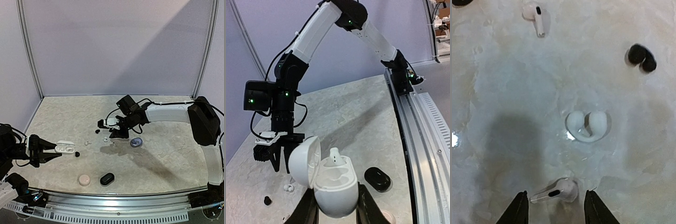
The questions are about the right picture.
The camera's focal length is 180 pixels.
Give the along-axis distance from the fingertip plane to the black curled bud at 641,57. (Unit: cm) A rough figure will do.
approximately 7 centimeters

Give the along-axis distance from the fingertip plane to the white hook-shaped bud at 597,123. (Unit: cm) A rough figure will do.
approximately 5 centimeters

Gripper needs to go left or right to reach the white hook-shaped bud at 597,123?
right

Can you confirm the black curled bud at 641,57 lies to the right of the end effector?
yes

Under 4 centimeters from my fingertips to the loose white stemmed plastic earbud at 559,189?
yes

